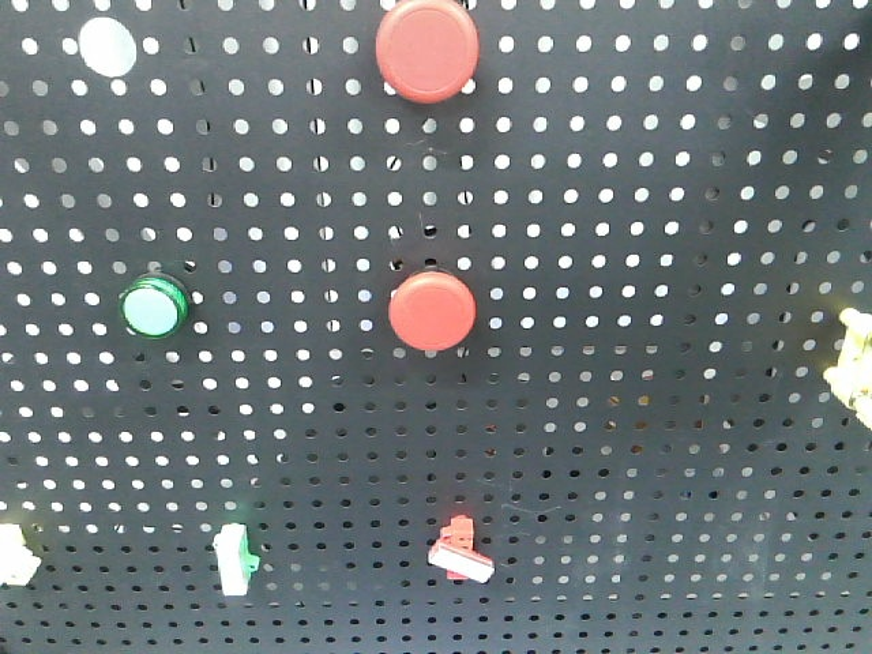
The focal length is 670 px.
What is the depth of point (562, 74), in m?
0.28
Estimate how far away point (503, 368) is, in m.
0.34
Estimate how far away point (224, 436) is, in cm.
35.2
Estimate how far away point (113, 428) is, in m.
0.35
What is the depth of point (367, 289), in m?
0.32
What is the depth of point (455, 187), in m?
0.30
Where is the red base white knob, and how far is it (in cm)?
(457, 538), 37.5 cm
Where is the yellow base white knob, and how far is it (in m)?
(14, 537), 0.371 m
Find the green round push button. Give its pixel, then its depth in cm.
(151, 305), 30.4 cm
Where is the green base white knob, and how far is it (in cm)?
(233, 537), 37.2 cm
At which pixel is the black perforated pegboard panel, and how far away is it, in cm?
(327, 326), 32.5 cm
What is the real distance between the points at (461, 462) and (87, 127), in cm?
23.9
